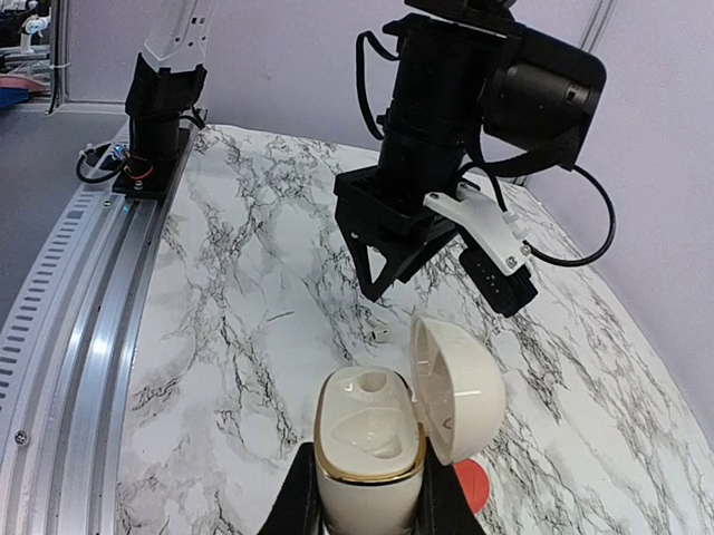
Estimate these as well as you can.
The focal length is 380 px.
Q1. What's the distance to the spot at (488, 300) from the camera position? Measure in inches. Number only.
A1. 9.2

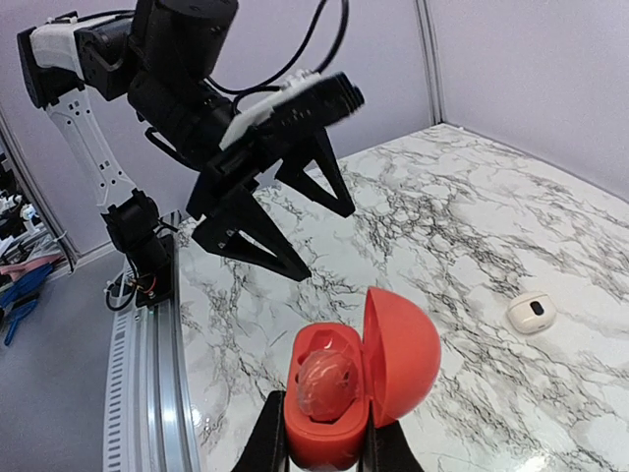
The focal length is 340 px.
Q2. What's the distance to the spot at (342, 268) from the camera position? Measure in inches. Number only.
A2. 17.9

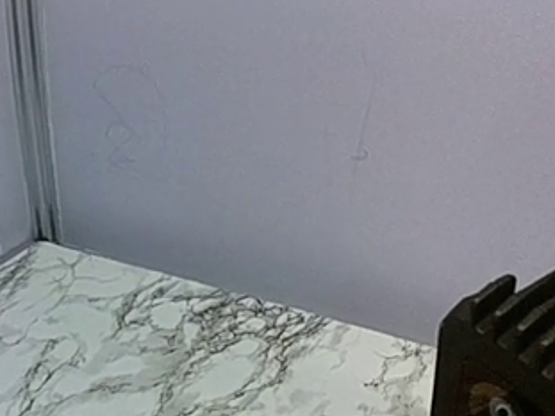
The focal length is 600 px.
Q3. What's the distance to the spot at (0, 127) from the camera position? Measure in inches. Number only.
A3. 29.5

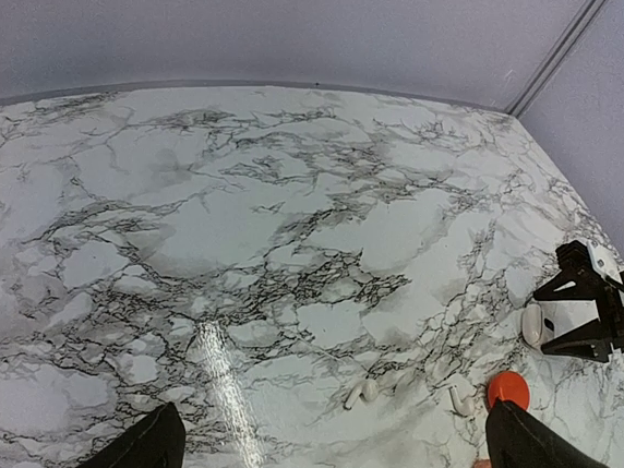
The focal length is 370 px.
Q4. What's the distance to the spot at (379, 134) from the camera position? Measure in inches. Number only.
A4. 19.4

